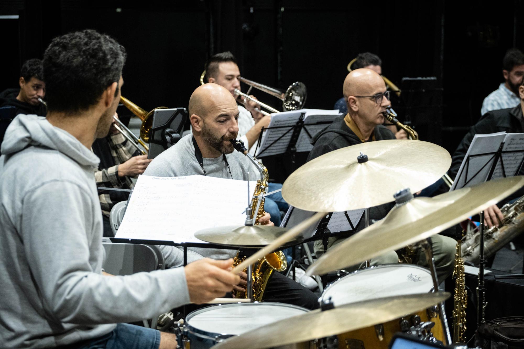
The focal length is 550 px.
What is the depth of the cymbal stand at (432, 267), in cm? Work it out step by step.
Edges: (425, 239), (446, 343)
True size ≈ 38.1 cm
Apparent size = √((446 − 425)² + (343 − 239)²) = 106 px
Distance = focal length × true size / apparent size = 550 × 38.1 / 106 = 197.7 cm
